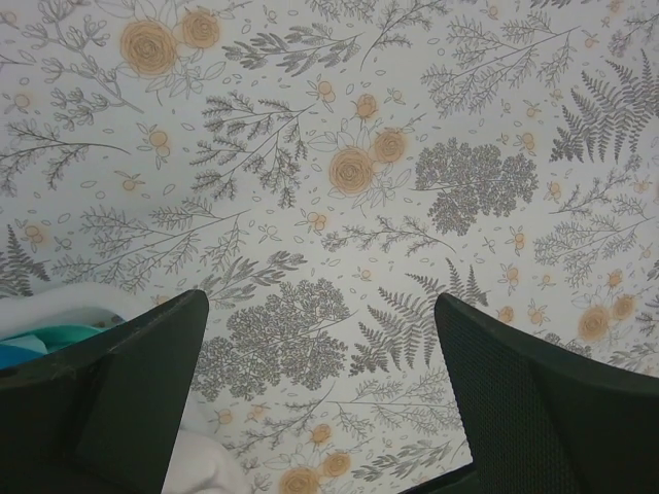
1. Is the gap between the camera and the surface at (130, 146) smaller than 200 millimetres? Answer yes or no.
no
2. i need the depth for the surface at (102, 234)
Don't use digits.
three hundred thirteen millimetres
3. Give me the depth of the surface at (472, 265). Don't use digits.
three hundred ninety-three millimetres
4. Need depth of the surface at (306, 180) from the camera. Don't use digits.
three hundred forty-two millimetres
5. Under 700 millimetres from the camera, the surface at (492, 290)? Answer yes or no.
yes
6. Tell me the distance from the viewpoint to the surface at (265, 21). Don't use digits.
three hundred thirteen millimetres
7. What's the camera's distance to the surface at (197, 183)? Don't use digits.
three hundred twenty-two millimetres
